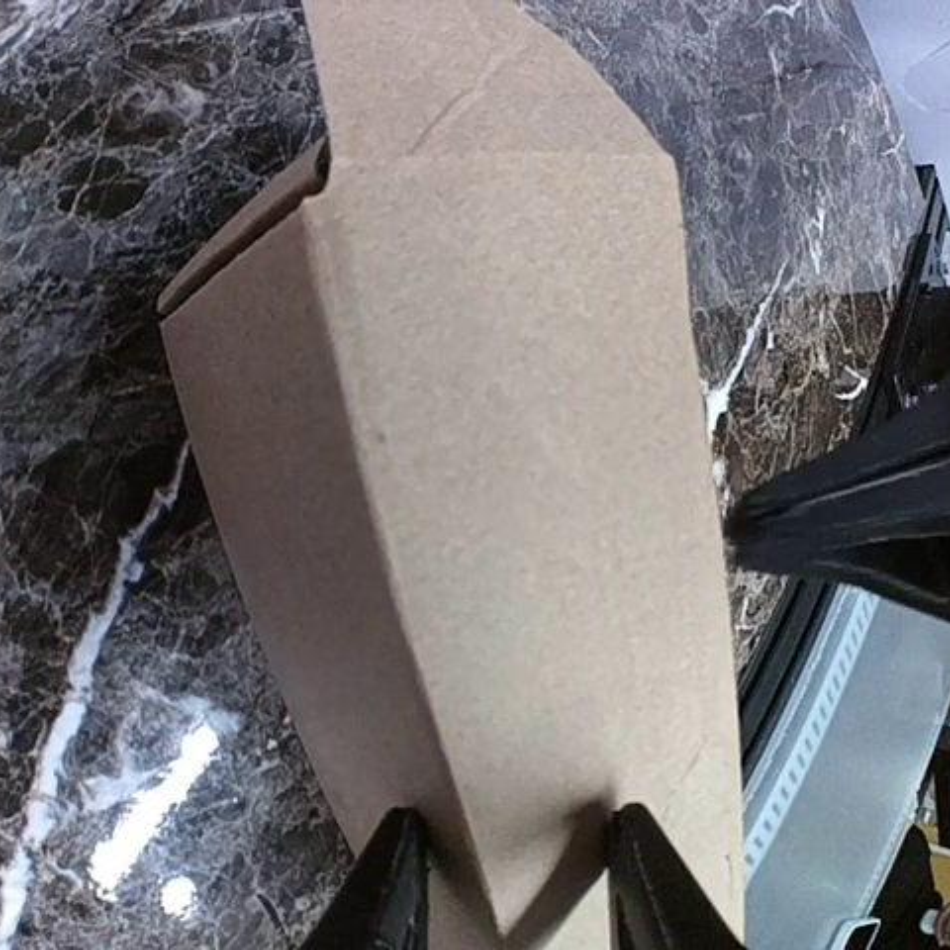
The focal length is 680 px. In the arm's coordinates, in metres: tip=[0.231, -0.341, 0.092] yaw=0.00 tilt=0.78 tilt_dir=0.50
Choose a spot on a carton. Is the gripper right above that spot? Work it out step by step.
Carton: at (430, 345)
Where the gripper would land: (524, 837)
Gap right in the image: about -0.020 m
Gap up in the image: about 0.069 m
Image right, in the arm's axes = (cos(yaw), sin(yaw)) = (cos(0.00), sin(0.00)) = (1.000, 0.000)
Image up, in the arm's axes = (-sin(yaw), cos(yaw)) = (0.000, 1.000)
Move = gap right * image right + gap up * image up = -0.020 * (1.000, 0.000) + 0.069 * (0.000, 1.000) = (-0.020, 0.069) m
Target = tip + move = (0.231, -0.341) + (-0.020, 0.069) = (0.211, -0.272) m
Length of the move = sqrt((-0.020)^2 + 0.069^2) = 0.072 m
Lined up (within 0.02 m)? 0.072 >= 0.02, so no
